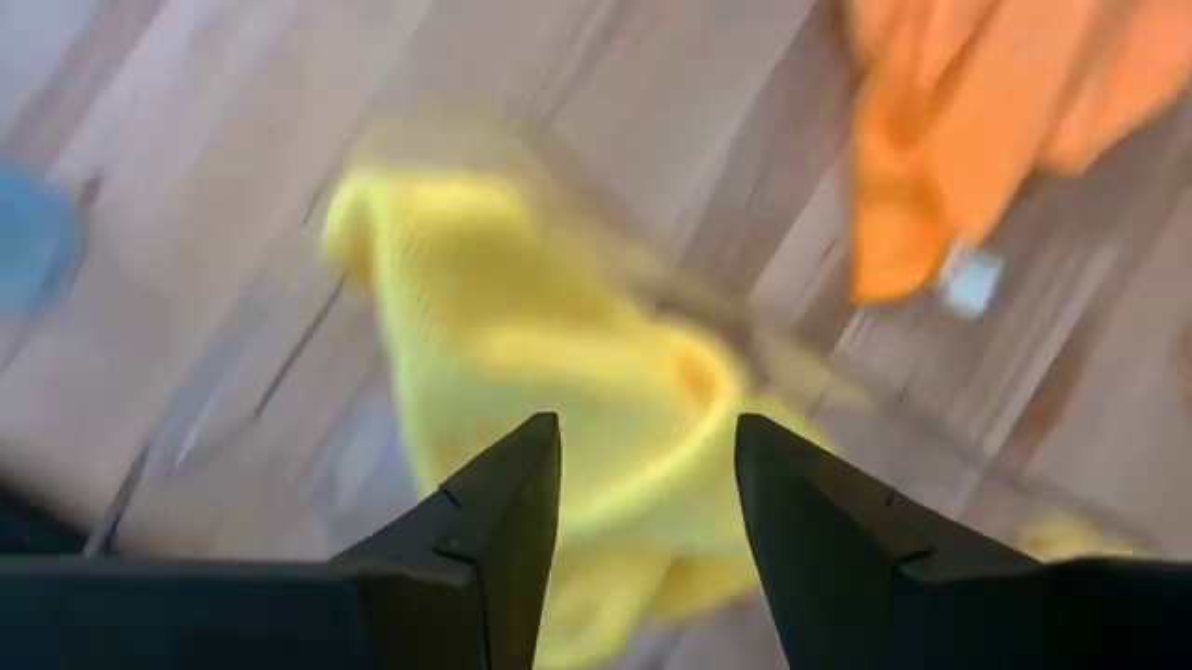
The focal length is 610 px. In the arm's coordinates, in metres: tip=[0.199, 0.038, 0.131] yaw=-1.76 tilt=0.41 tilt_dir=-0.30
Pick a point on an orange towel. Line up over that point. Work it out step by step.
Orange towel: pixel (1012, 82)
Where the gripper would land: (614, 411)
Offset right in the picture ≈ 0.158 m
Offset up in the picture ≈ 0.130 m
Picture right, in the arm's axes = (cos(yaw), sin(yaw)) = (cos(-1.76), sin(-1.76)) = (-0.188, -0.982)
Picture up, in the arm's axes = (-sin(yaw), cos(yaw)) = (0.982, -0.188)
Move = offset right × picture right + offset up × picture up = 0.158 × (-0.188, -0.982) + 0.130 × (0.982, -0.188) = (0.098, -0.180) m
Target = tip + move = (0.199, 0.038) + (0.098, -0.180) = (0.297, -0.142) m
Distance to move = √(0.098² + (-0.180)²) = 0.205 m
Lined up before the move (within 0.02 m)? 0.205 ≥ 0.02, so no
